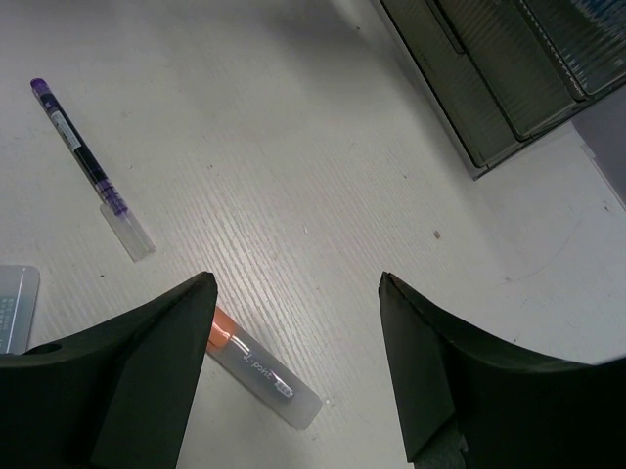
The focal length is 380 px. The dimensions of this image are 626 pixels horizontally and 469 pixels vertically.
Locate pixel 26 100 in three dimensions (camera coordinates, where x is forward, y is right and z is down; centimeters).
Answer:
(25.6, -19.4, -9.5)

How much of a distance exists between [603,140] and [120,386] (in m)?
0.497

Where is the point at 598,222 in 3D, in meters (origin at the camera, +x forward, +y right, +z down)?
(0.374, 0.281, -0.018)

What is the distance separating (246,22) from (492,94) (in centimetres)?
21.2

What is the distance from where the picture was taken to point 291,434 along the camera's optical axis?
0.243m

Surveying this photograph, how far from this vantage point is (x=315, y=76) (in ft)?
1.076

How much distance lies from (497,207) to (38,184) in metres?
0.356

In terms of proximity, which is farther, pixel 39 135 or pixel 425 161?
pixel 425 161

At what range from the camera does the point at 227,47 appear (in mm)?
312

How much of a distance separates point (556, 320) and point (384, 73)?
266mm

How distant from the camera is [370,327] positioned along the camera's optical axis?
0.911 ft

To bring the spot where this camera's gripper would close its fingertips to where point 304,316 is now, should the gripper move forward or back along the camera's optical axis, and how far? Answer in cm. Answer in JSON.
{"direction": "forward", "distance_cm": 11.7}

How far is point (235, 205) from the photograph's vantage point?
27.6cm

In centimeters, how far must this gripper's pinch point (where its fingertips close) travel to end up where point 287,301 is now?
12.0

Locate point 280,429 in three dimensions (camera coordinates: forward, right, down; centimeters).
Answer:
(24.1, -2.1, 12.0)

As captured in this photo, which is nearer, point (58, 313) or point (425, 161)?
point (58, 313)

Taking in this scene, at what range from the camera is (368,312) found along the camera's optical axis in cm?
28.1

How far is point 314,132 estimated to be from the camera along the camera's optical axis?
1.022ft

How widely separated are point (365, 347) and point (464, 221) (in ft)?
0.467

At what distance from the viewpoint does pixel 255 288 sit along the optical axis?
263 mm

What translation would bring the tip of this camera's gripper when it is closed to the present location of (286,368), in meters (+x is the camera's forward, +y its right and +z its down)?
(0.097, -0.011, 0.066)

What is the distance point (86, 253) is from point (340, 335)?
0.175 metres

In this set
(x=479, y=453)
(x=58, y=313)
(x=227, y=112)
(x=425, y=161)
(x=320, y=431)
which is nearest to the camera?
(x=479, y=453)

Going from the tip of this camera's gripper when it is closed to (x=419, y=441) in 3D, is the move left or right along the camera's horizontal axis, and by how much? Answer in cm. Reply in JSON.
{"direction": "right", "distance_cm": 3.4}

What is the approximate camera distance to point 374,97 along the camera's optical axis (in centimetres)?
33.9

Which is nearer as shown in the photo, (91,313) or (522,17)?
(91,313)

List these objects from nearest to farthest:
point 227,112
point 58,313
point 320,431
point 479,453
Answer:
point 479,453
point 58,313
point 320,431
point 227,112
